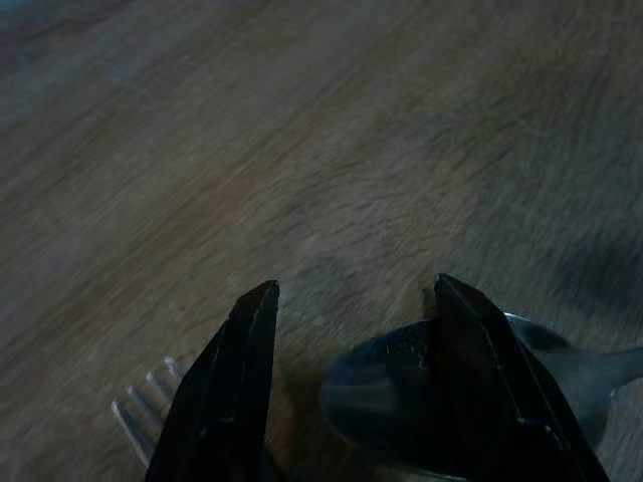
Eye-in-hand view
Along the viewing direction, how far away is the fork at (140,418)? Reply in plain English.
Roughly 11.4 cm from the viewpoint.

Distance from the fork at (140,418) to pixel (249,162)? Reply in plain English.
Estimated: 9.6 cm.

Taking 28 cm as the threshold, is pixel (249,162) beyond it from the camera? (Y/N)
N

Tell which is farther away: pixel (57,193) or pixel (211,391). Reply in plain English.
It would be pixel (57,193).

